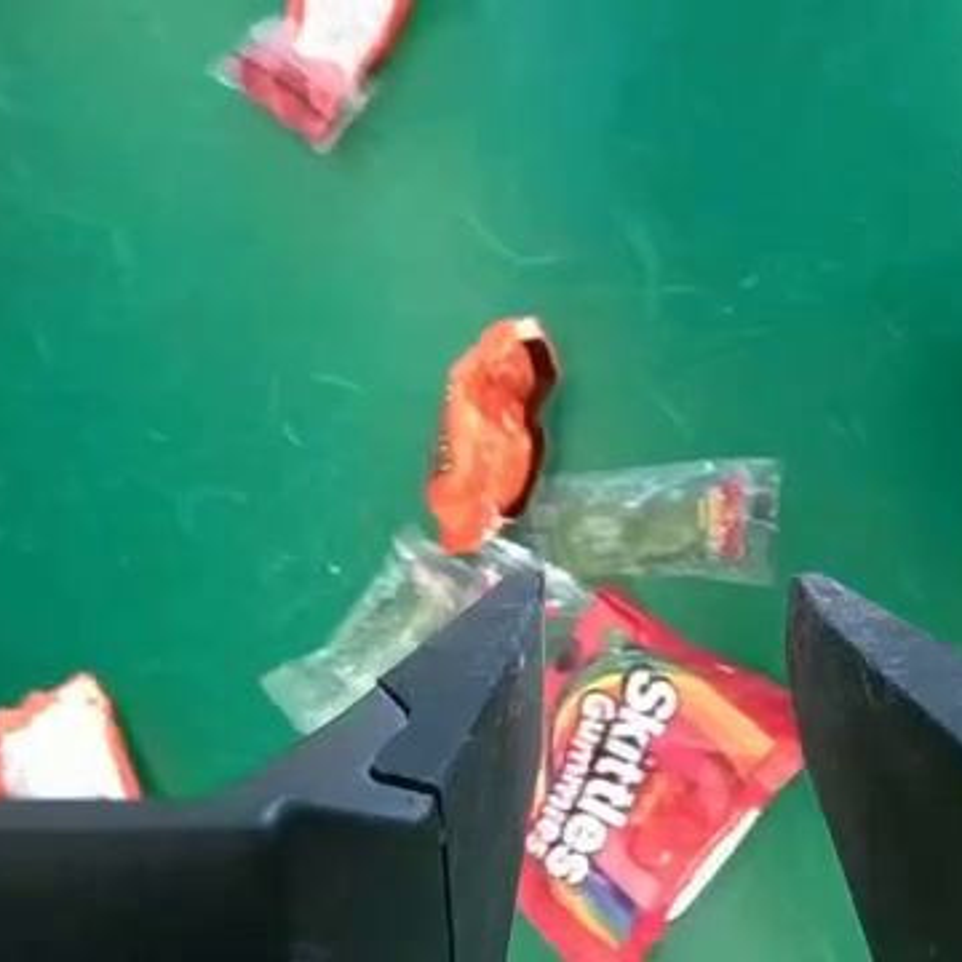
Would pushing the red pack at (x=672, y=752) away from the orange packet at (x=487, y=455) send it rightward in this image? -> yes
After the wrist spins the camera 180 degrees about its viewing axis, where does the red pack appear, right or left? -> left
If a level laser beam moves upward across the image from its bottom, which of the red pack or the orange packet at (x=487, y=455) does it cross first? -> the red pack
